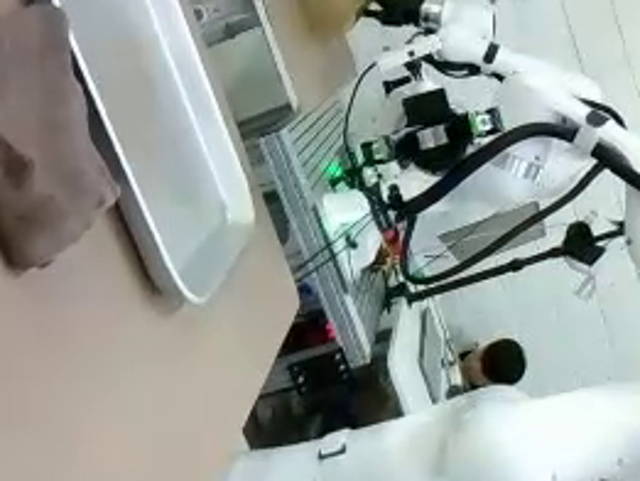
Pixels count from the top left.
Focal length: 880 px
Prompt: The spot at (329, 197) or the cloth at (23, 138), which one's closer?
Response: The cloth at (23, 138).

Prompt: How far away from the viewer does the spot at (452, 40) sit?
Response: 2.122 m.

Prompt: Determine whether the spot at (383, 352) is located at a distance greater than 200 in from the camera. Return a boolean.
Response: False

